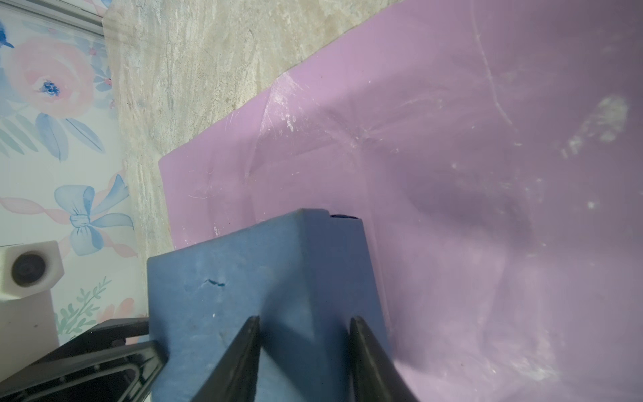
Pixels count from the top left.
Query: Give the depth of the box seen at (x=243, y=265) relative to the camera. Tell me briefly.
Result: 10.1 cm or so.
Query: Give the depth of the paper seen at (x=452, y=174) relative to the camera. Tell me briefly.
Result: 12.8 cm or so.
Query: Give the depth of the surface at (x=312, y=126) relative to the camera. Tell me briefly.
Result: 18.2 cm or so.
